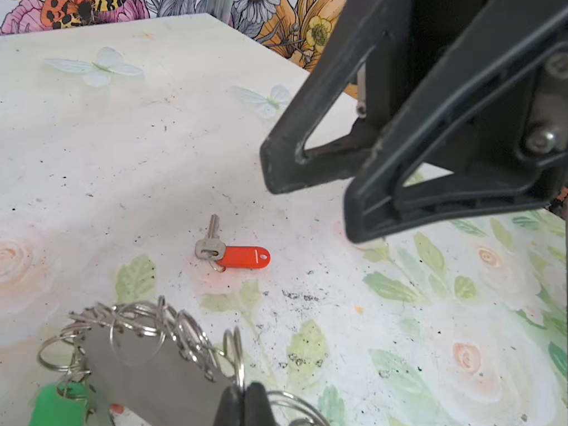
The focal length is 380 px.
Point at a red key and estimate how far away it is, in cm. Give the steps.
Location: (242, 256)
Edges: (222, 255), (270, 258)
Apparent size = sqrt((270 - 222)^2 + (258 - 255)^2) = 48 px
Real size ≈ 4.1 cm
Distance from the camera = focal length * real size / apparent size = 380 * 4.1 / 48 = 32.5 cm
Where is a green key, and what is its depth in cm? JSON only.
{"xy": [56, 424], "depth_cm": 19.0}
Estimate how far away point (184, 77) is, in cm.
54.1
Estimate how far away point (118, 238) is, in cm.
30.9
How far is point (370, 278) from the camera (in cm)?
35.0
